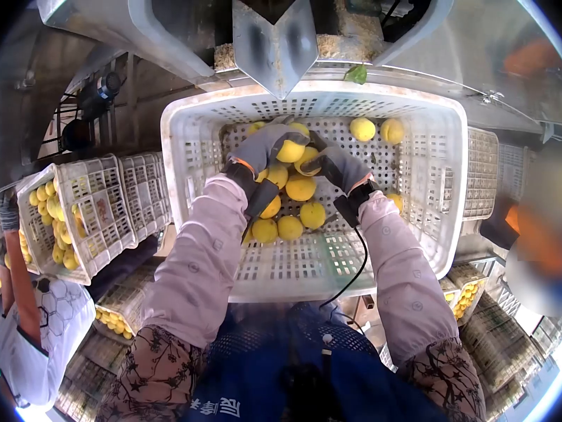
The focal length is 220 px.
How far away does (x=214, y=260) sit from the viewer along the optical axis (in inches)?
10.42

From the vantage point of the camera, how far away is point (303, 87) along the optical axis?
26.9cm

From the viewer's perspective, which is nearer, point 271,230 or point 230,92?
point 230,92

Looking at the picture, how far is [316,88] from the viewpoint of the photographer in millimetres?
268

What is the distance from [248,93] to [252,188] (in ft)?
0.501

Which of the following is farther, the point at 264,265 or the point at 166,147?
the point at 264,265

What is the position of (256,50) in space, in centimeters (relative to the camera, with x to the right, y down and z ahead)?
(-2.5, -16.9, 17.9)

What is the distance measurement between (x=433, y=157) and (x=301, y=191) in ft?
1.088

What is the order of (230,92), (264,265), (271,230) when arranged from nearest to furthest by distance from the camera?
(230,92) → (264,265) → (271,230)

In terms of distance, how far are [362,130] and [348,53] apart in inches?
12.63

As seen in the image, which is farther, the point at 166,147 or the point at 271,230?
the point at 271,230

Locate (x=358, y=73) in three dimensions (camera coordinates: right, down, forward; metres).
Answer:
(0.095, -0.171, 0.215)

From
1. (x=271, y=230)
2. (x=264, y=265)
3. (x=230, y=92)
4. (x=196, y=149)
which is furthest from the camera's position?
(x=271, y=230)

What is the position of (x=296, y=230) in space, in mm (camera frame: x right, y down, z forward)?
(41, 51, 562)

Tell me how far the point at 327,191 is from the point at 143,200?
69.8 centimetres

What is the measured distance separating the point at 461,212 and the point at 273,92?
396 millimetres

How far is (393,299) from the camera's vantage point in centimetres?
25.2

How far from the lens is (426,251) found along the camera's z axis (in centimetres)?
42.6

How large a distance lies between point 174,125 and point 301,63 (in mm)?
231

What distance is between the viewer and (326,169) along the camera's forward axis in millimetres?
435

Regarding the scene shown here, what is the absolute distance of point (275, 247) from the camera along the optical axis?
0.544 m

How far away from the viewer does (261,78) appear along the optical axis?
0.634 ft

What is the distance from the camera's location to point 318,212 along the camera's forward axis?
53.9 cm
